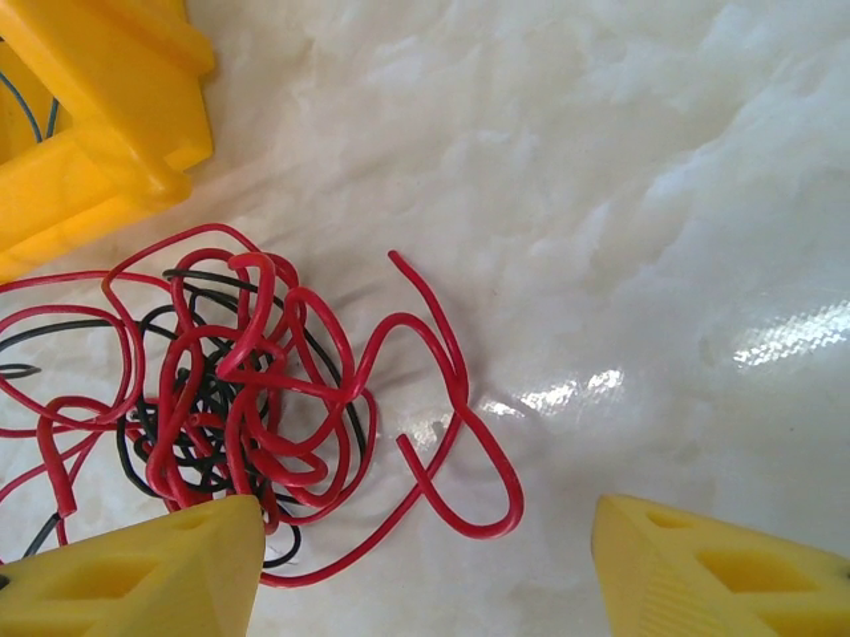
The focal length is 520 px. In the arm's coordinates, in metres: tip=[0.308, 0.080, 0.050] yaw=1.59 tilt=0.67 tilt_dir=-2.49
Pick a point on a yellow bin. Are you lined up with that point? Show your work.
Yellow bin: at (122, 63)
Going straight down, the gripper lands at: (496, 476)
Gap right in the image ≈ -0.087 m
Gap up in the image ≈ 0.107 m
Image right, in the arm's axes = (cos(yaw), sin(yaw)) = (cos(1.59), sin(1.59)) = (-0.019, 1.000)
Image up, in the arm's axes = (-sin(yaw), cos(yaw)) = (-1.000, -0.019)
Move = gap right × image right + gap up × image up = -0.087 × (-0.019, 1.000) + 0.107 × (-1.000, -0.019) = (-0.105, -0.089) m
Goal = tip + move = (0.308, 0.080) + (-0.105, -0.089) = (0.203, -0.009) m
Length of the move = √((-0.105)² + (-0.089)²) = 0.138 m
Lined up (within 0.02 m)? 0.138 ≥ 0.02, so no
